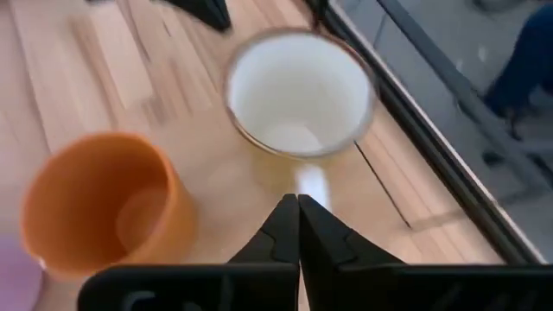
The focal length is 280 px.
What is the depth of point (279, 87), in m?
0.184
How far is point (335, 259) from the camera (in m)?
0.062
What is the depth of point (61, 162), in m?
0.178
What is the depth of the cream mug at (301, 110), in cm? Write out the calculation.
Physical size ≈ 9.1 cm
Edge pixels: (226, 76), (359, 136)
Apparent size = √((359 - 226)² + (136 - 76)²) = 146 px
Distance = focal length × physical size / apparent size = 280 × 9.1 / 146 = 17.5 cm
